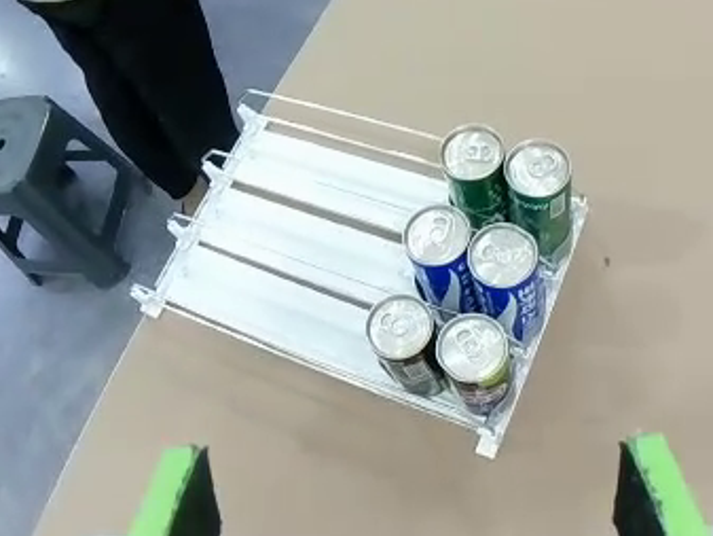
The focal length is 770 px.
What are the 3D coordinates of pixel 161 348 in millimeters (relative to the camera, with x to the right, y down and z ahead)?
(-193, 81, 740)

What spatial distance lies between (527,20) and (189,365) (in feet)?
1.686

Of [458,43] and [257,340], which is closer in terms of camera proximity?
[257,340]

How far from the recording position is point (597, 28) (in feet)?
2.539

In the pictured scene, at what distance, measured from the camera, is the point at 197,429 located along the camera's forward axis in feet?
2.287

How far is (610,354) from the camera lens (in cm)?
63.5

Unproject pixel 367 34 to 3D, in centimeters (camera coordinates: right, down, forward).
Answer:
(1.0, -26.4, 84.0)

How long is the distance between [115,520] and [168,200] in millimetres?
1349

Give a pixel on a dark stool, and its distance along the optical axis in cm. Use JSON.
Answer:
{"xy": [37, 157], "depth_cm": 156.1}

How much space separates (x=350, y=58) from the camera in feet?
2.727

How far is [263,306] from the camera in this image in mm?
728

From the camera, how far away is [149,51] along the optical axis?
1218 millimetres

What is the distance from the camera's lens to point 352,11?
0.860m

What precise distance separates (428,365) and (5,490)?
1.533m

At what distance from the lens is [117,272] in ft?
6.048

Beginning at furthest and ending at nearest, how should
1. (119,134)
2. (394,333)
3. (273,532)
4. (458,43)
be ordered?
(119,134) → (458,43) → (273,532) → (394,333)

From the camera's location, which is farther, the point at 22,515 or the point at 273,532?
the point at 22,515

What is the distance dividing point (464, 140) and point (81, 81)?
6.361 ft
